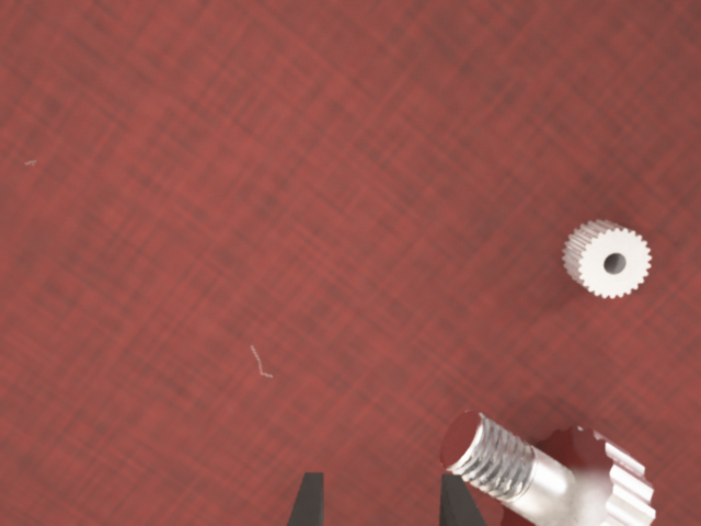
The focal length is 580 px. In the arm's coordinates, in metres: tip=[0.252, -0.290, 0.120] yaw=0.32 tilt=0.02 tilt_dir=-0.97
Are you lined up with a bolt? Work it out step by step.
Bolt: pixel (543, 483)
Going straight down, the gripper lands at: (374, 426)
Gap right in the image: about 0.047 m
Gap up in the image: about 0.001 m
Image right, in the arm's axes = (cos(yaw), sin(yaw)) = (cos(0.32), sin(0.32)) = (0.949, 0.315)
Image up, in the arm's axes = (-sin(yaw), cos(yaw)) = (-0.315, 0.949)
Move = gap right * image right + gap up * image up = 0.047 * (0.949, 0.315) + 0.001 * (-0.315, 0.949) = (0.044, 0.016) m
Goal = tip + move = (0.252, -0.290) + (0.044, 0.016) = (0.296, -0.274) m
Distance to move = sqrt(0.044^2 + 0.016^2) = 0.047 m
Lined up (within 0.02 m)? 0.047 >= 0.02, so no
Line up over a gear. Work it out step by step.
Gear: pixel (617, 266)
Going straight down, the gripper lands at: (374, 426)
Gap right in the image: about 0.070 m
Gap up in the image: about 0.060 m
Image right, in the arm's axes = (cos(yaw), sin(yaw)) = (cos(0.32), sin(0.32)) = (0.949, 0.315)
Image up, in the arm's axes = (-sin(yaw), cos(yaw)) = (-0.315, 0.949)
Move = gap right * image right + gap up * image up = 0.070 * (0.949, 0.315) + 0.060 * (-0.315, 0.949) = (0.048, 0.079) m
Goal = tip + move = (0.252, -0.290) + (0.048, 0.079) = (0.300, -0.211) m
Distance to move = sqrt(0.048^2 + 0.079^2) = 0.092 m
Lined up already (within 0.02 m)? 0.092 >= 0.02, so no
